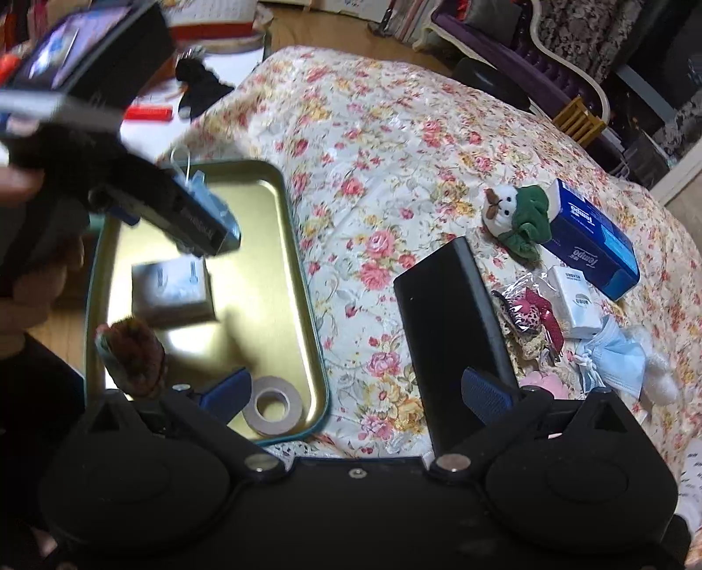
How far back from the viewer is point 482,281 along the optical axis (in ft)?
0.669

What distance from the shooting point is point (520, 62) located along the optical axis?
1220 mm

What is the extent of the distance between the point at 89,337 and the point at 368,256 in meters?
0.250

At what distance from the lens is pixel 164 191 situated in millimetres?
118

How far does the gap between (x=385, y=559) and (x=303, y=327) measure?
0.259 m

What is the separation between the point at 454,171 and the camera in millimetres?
360

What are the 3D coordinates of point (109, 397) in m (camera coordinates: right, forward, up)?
(-0.069, 0.068, -0.030)

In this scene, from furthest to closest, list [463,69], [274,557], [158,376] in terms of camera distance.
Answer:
[463,69] → [158,376] → [274,557]

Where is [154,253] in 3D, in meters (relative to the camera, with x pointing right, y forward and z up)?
(-0.206, 0.282, 0.037)

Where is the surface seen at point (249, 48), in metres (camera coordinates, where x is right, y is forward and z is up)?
(-0.252, 0.565, 0.549)

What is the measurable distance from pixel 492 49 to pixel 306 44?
3.212 feet

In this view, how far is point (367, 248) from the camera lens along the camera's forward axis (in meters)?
0.280

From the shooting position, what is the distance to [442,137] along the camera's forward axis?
1.261 ft

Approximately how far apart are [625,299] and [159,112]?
2.433 ft

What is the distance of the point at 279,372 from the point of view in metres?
0.266

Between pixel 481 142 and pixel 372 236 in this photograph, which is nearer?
pixel 372 236

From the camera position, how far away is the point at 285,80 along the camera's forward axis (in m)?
0.438

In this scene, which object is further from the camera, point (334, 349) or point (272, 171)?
point (272, 171)

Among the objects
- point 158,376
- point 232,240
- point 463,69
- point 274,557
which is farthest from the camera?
point 463,69

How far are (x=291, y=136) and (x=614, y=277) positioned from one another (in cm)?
44.5

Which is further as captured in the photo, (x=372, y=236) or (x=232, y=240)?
(x=372, y=236)

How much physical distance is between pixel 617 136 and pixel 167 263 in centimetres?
186.2

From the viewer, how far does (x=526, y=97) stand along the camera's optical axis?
1137 mm
